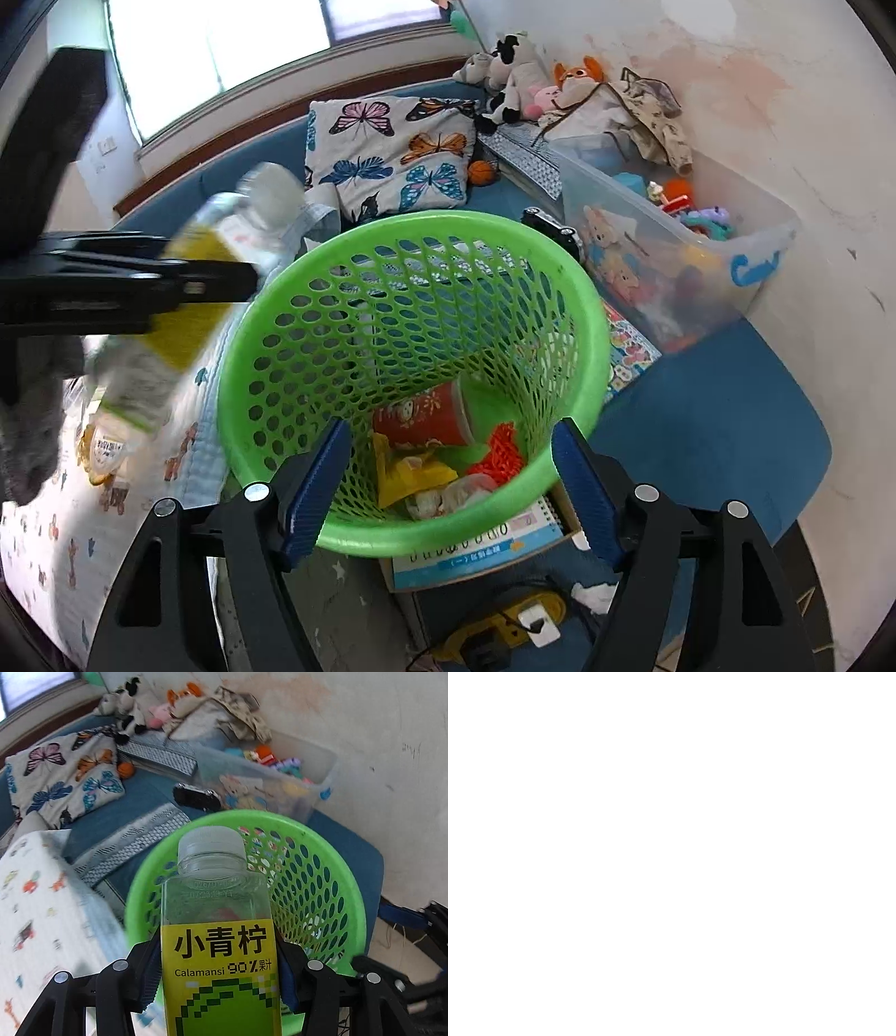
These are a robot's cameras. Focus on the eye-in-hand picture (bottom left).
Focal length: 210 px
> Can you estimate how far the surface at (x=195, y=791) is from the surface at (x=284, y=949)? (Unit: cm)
67.4 centimeters
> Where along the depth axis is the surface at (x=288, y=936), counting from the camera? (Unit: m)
About 0.371 meters.
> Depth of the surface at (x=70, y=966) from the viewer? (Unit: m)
It's about 0.156 meters away.
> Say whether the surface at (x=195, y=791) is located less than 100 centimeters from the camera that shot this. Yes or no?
yes
